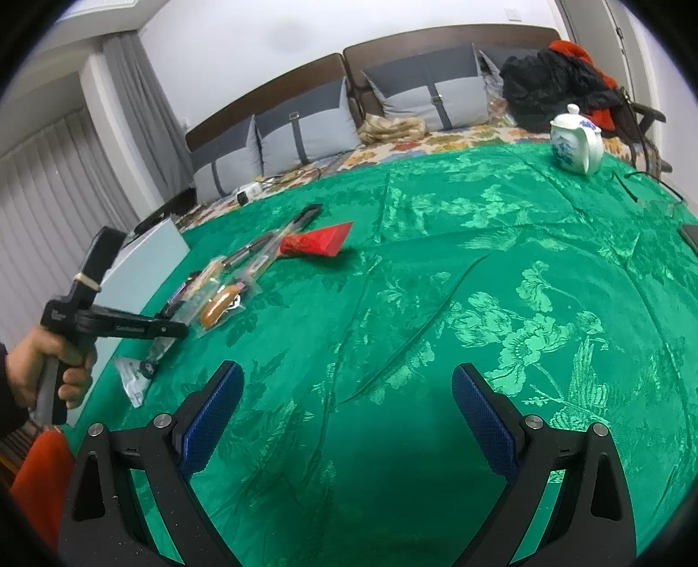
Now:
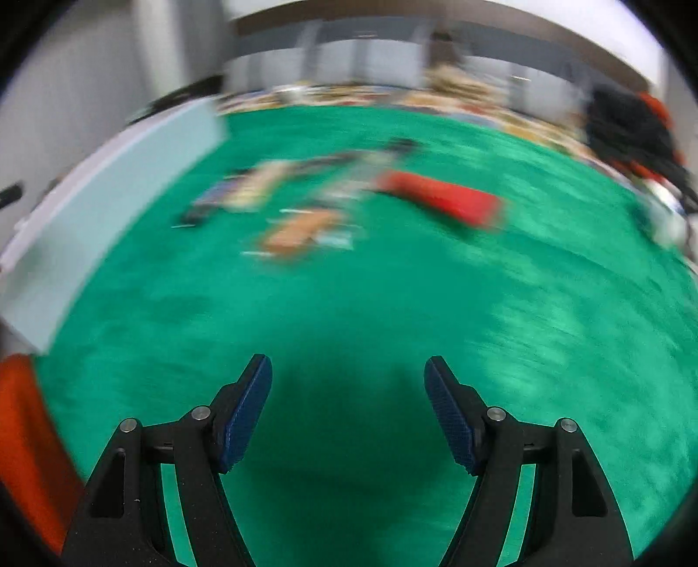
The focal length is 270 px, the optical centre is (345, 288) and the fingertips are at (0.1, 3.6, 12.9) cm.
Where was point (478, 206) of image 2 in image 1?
[335, 238]
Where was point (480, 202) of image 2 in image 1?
[337, 234]
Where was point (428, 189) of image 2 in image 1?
[303, 242]
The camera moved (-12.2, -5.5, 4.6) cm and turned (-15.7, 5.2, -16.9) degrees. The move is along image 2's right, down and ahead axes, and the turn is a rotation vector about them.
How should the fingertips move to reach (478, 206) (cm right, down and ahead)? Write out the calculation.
In image 1: (335, 238)
Lens distortion: too large to triangulate
Estimated depth ~ 18.9 cm
Right of the camera ~ 10.6 cm
Down from the camera ~ -6.6 cm
From the fingertips = (right, down, depth) - fingertips = (10.6, -6.6, 18.9) - (0.1, 3.6, 12.9) = (10.5, -10.2, 6.0) cm
Between the fingers? no
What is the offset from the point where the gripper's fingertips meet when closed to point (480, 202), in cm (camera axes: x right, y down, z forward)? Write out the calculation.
In image 1: (337, 234)
Lens distortion: too large to triangulate
Estimated depth ~ 19.2 cm
Right of the camera ~ 11.1 cm
Down from the camera ~ -7.0 cm
From the fingertips = (right, down, depth) - fingertips = (11.1, -7.0, 19.2) - (0.1, 3.6, 12.9) = (11.0, -10.6, 6.3) cm
Between the fingers? no
